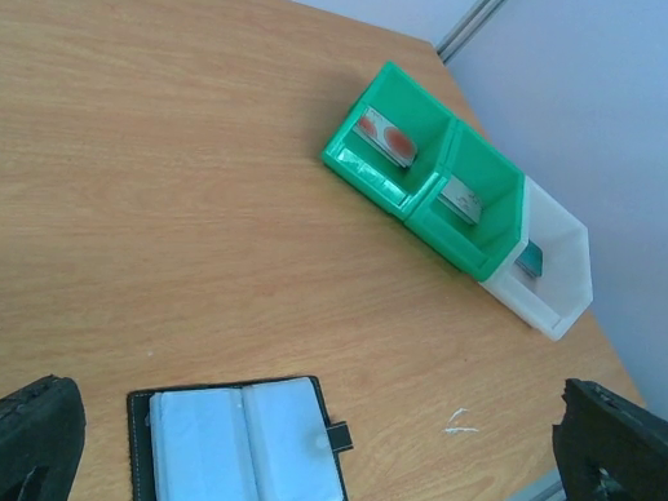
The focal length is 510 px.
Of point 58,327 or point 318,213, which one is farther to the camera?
point 318,213

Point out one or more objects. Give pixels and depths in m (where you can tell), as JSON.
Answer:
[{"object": "teal credit card", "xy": [529, 261]}, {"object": "tray", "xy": [352, 167], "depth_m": 0.557}]

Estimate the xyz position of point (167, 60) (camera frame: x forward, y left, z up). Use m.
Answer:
(0.530, 0.180, 0.206)

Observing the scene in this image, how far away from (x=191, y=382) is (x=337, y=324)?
0.505ft

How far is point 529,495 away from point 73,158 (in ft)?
1.721

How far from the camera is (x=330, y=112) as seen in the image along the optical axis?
2.115ft

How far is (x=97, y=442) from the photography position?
0.320 m

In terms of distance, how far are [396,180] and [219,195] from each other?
9.90 inches

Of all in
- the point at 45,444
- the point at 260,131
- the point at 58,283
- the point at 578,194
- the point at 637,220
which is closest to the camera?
the point at 45,444

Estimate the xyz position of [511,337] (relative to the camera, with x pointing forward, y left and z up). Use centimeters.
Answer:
(61.7, -21.2, -10.4)

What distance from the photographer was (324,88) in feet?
2.195

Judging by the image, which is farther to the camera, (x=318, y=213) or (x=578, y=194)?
(x=578, y=194)

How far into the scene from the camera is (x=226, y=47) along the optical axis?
0.599 meters

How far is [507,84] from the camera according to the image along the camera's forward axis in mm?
882

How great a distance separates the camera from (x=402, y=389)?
48.3 cm

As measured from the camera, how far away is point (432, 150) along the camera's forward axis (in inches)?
24.95

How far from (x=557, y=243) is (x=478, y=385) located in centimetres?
27.7

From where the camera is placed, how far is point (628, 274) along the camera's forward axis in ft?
2.479
